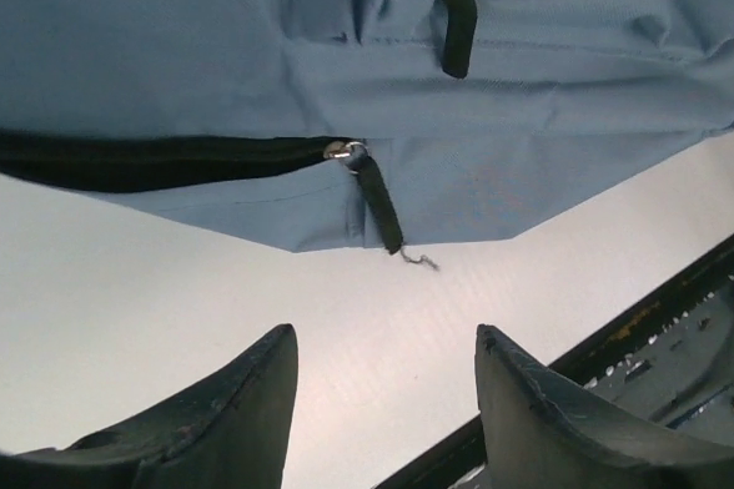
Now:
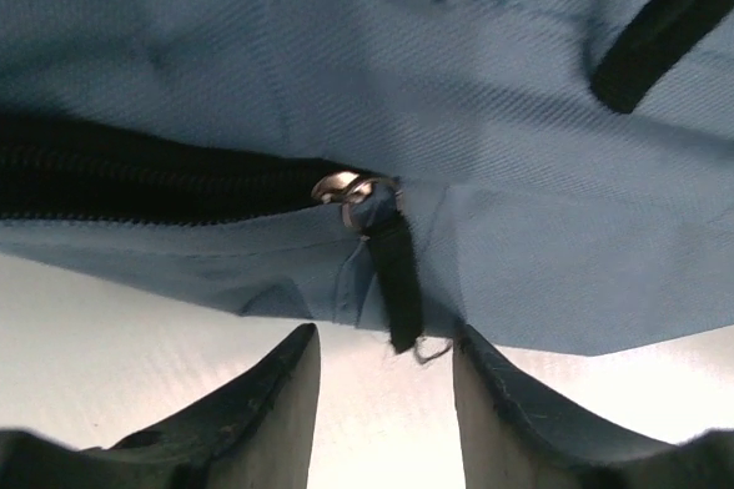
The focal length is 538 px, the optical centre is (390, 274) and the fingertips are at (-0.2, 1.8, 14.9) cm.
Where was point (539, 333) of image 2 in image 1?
[476, 228]
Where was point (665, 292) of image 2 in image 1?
[540, 182]
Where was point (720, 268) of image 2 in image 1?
[568, 162]
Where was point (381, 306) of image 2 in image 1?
[375, 229]
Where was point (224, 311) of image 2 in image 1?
[285, 249]
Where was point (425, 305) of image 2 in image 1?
[401, 222]
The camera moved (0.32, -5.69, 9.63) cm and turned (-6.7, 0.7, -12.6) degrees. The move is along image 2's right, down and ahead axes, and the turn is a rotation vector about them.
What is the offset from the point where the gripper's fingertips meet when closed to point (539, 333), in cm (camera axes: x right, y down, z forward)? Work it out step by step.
In image 1: (476, 228)
Lens distortion: small
Without the rotation = (476, 228) rotated by (6.7, -0.7, 12.6) degrees = (486, 184)
Disparity in y = 184 − 333 = -149 px
Pixels from centre = 184 − 274 = -90 px
Depth = (focal length × move down − pixels from centre × move ahead) / disparity = (538 × (-5.69) − (-90) × 9.63) / (-149) = (-3061.22 − (-866.7)) / (-149) = -2194.52 / (-149) = 14.7 cm
Right of the camera = (x − centre x) × depth / focal length = (539 − 390) × 14.7 / 538 = 4.1 cm
Down from the camera = (y − centre y) × depth / focal length = (333 − 274) × 14.7 / 538 = 1.6 cm
From the fingertips = (right, down, depth) − fingertips = (4.1, 1.6, 14.7) − (-0.2, 1.8, 14.9) = (4.3, -0.2, -0.2) cm
If I closed now, would that point be between the fingertips? maybe
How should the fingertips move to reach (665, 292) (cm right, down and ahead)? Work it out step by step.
In image 1: (540, 182)
Lens distortion: small
Without the rotation = (540, 182) rotated by (6.7, -0.7, 12.6) degrees = (560, 152)
Disparity in y = 152 − 292 = -140 px
Pixels from centre = 152 − 274 = -122 px
Depth = (focal length × move down − pixels from centre × move ahead) / disparity = (538 × (-5.69) − (-122) × 9.63) / (-140) = (-3061.22 − (-1174.86)) / (-140) = -1886.36 / (-140) = 13.5 cm
Right of the camera = (x − centre x) × depth / focal length = (665 − 390) × 13.5 / 538 = 6.9 cm
Down from the camera = (y − centre y) × depth / focal length = (292 − 274) × 13.5 / 538 = 0.5 cm
From the fingertips = (right, down, depth) − fingertips = (6.9, 0.5, 13.5) − (-0.2, 1.8, 14.9) = (7.1, -1.3, -1.4) cm
If I closed now, would that point be between the fingertips? no
